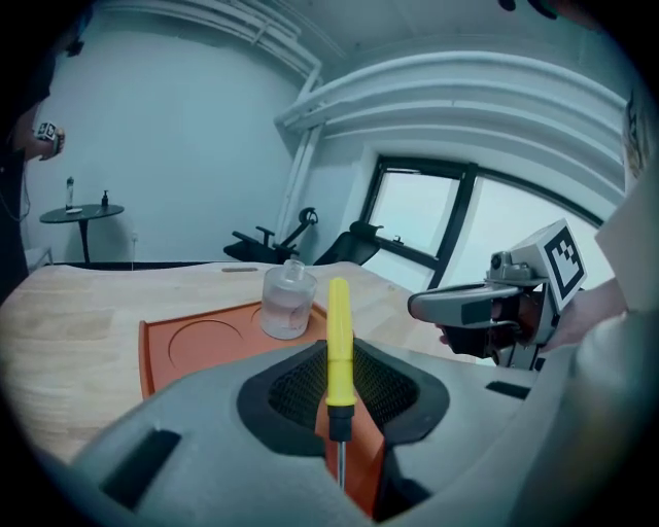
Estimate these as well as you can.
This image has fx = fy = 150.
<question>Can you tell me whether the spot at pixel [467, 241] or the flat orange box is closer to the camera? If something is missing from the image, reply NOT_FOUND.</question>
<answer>the flat orange box</answer>
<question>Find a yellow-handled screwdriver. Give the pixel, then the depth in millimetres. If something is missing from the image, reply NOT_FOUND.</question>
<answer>[338, 340], 101 mm</answer>
